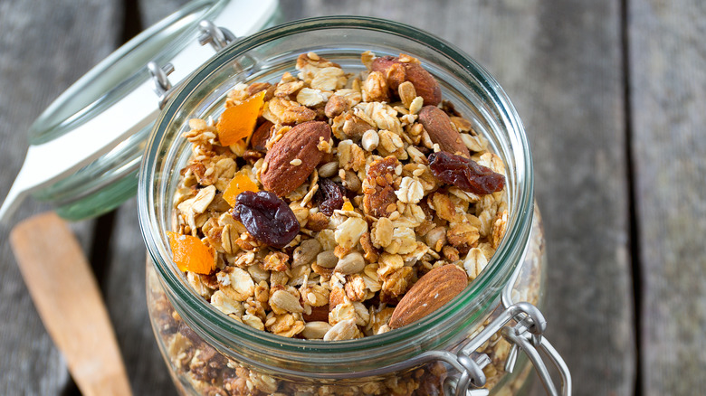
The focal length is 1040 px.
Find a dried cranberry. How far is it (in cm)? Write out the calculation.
Location: (465, 174)
Opposite edges: (429, 160), (503, 187)
Size in pixels = √((503 - 429)² + (187 - 160)²) = 79 px
Real size ≈ 1.9 cm
Distance = focal length × real size / size in pixels = 1040 × 1.9 / 79 = 25.0 cm
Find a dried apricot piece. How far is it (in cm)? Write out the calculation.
Location: (240, 119)
Opposite edges: (220, 140), (264, 91)
Size in pixels = √((264 - 220)² + (140 - 91)²) = 66 px
Real size ≈ 1.7 cm
Distance = focal length × real size / size in pixels = 1040 × 1.7 / 66 = 26.8 cm
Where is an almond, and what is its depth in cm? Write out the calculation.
Location: (429, 295)
Opposite edges: (388, 325), (462, 269)
Size in pixels = √((462 - 388)² + (325 - 269)²) = 93 px
Real size ≈ 2.2 cm
Distance = focal length × real size / size in pixels = 1040 × 2.2 / 93 = 24.6 cm
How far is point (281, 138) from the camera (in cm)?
26.3
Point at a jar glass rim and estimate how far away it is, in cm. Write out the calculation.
Location: (376, 342)
Opposite edges: (140, 220), (531, 179)
Size in pixels = √((531 - 140)² + (220 - 179)²) = 393 px
Real size ≈ 9.5 cm
Distance = focal length × real size / size in pixels = 1040 × 9.5 / 393 = 25.1 cm
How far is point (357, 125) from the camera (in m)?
0.263
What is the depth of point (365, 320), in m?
0.248
